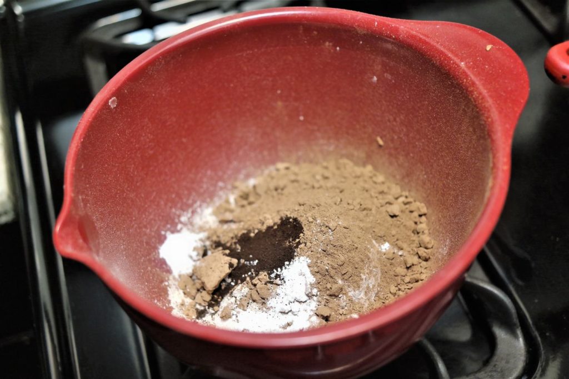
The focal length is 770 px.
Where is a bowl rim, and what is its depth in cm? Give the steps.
Position in the image: (354, 324)
Edge pixels: (56, 225), (511, 140)
Apparent size = √((511 − 56)² + (225 − 140)²) = 463 px
True size ≈ 20.8 cm
Distance = focal length × true size / apparent size = 770 × 20.8 / 463 = 34.6 cm
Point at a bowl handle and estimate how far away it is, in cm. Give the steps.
Position in the image: (477, 66)
Edge pixels: (405, 21), (523, 107)
Apparent size = √((523 − 405)² + (107 − 21)²) = 146 px
True size ≈ 7.3 cm
Distance = focal length × true size / apparent size = 770 × 7.3 / 146 = 38.5 cm
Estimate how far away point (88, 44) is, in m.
0.496
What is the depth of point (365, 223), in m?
0.426
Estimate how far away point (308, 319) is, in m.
0.394
